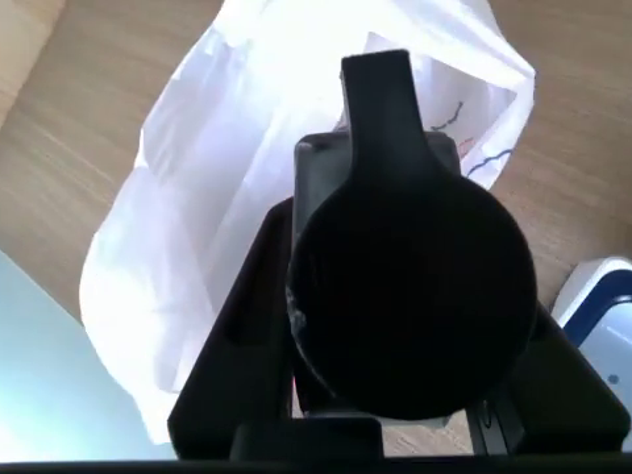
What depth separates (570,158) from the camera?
0.270 meters

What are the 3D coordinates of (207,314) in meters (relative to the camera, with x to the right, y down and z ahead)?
(-0.081, 0.058, 0.327)

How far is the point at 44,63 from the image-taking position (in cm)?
47.7

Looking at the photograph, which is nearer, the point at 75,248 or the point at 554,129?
the point at 554,129

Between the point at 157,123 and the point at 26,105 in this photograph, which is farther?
the point at 26,105

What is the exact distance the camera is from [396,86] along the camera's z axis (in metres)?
0.073

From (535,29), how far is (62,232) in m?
0.435

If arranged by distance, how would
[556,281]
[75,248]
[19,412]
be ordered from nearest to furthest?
[556,281] < [75,248] < [19,412]

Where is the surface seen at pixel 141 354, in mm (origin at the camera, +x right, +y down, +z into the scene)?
(-112, 76, 280)

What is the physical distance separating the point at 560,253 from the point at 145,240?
0.277 metres

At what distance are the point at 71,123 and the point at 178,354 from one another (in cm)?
29.1

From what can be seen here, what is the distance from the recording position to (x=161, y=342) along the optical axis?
29.4 centimetres

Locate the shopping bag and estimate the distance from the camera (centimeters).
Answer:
(191,198), 33.3 centimeters

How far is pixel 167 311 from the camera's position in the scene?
1.018ft

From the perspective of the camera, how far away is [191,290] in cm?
32.5

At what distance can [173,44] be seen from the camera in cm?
41.4

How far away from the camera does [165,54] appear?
1.361 feet

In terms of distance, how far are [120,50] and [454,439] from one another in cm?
45.7
